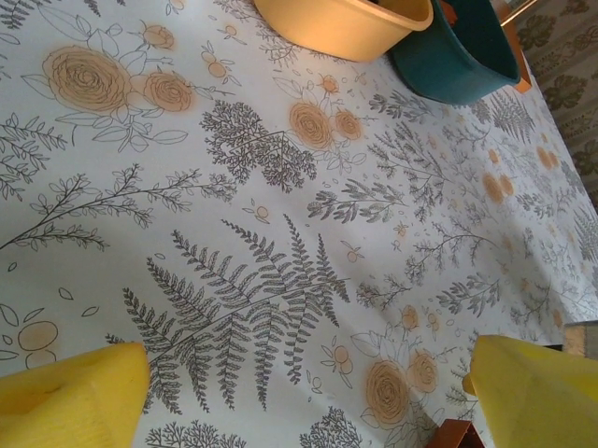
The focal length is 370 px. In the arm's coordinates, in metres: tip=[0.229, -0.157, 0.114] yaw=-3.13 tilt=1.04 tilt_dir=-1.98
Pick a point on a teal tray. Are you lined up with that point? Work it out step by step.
Teal tray: pixel (453, 65)
Where the gripper would land, going straight down: (185, 377)
Gap right in the picture ≈ 0.193 m
Gap up in the picture ≈ 0.269 m
Picture right, in the arm's axes = (cos(yaw), sin(yaw)) = (cos(-3.13), sin(-3.13)) = (-1.000, -0.012)
Picture up, in the arm's axes = (-sin(yaw), cos(yaw)) = (0.012, -1.000)
Move = gap right · picture right + gap up · picture up = 0.193 · (-1.000, -0.012) + 0.269 · (0.012, -1.000) = (-0.190, -0.271) m
Target = tip + move = (0.229, -0.157) + (-0.190, -0.271) = (0.039, -0.428) m
Length of the move = √((-0.190)² + (-0.271)²) = 0.331 m
Lined up (within 0.02 m)? 0.331 ≥ 0.02, so no
